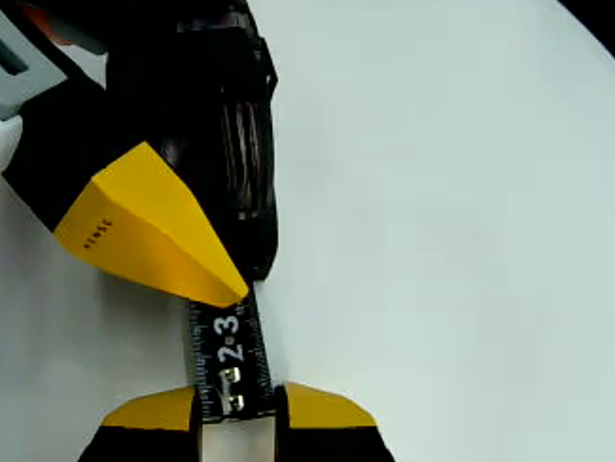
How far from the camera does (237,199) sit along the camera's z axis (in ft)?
0.377

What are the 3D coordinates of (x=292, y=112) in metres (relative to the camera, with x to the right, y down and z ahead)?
(-0.007, -0.060, 0.198)

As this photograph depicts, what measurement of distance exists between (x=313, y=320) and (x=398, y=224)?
0.057 metres

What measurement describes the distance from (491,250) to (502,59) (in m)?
0.155

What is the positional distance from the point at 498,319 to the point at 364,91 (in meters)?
0.136

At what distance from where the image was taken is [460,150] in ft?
0.648

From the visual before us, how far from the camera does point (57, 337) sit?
134 mm

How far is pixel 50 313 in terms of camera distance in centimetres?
13.8

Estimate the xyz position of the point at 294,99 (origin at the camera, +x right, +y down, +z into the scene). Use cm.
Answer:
(-0.6, -6.9, 20.3)

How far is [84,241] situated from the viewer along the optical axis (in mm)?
82

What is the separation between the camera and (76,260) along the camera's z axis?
151 mm

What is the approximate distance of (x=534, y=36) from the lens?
266 millimetres

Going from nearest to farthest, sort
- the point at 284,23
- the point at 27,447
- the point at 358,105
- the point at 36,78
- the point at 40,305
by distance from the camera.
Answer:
the point at 36,78 < the point at 27,447 < the point at 40,305 < the point at 358,105 < the point at 284,23

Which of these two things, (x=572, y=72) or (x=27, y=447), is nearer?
(x=27, y=447)

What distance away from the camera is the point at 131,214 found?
0.259ft

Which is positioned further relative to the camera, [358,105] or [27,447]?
[358,105]
